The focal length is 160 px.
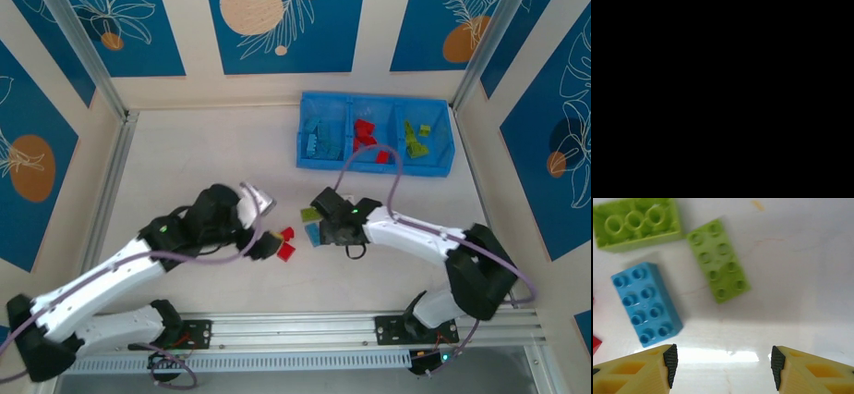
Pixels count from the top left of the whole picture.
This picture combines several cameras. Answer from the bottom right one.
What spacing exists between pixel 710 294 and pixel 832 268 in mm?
109

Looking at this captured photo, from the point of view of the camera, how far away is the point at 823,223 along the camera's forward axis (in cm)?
13.4

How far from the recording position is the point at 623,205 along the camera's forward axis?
11.7 cm

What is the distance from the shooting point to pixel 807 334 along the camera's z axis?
14.4 centimetres

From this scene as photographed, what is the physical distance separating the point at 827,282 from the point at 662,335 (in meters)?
0.146

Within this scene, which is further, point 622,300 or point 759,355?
point 759,355

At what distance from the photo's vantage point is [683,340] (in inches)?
5.82

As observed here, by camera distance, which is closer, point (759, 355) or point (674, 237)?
point (674, 237)

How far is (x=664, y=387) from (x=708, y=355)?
0.075m

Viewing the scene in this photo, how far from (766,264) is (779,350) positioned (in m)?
0.078

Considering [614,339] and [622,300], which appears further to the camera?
[614,339]

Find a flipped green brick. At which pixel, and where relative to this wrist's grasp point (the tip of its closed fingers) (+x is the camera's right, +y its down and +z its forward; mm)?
(635, 223), offset (-67, -89, 27)

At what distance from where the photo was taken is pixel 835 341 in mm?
145

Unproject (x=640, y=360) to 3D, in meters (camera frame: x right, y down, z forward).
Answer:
(-0.037, 0.029, 0.071)

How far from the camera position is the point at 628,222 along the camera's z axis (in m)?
0.118

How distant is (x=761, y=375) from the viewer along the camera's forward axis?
0.150 metres

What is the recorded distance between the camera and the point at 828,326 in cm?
14.3

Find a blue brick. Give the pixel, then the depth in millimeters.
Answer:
(646, 303), 125 millimeters

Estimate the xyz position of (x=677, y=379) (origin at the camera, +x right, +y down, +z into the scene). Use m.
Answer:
(-0.044, 0.080, 0.152)
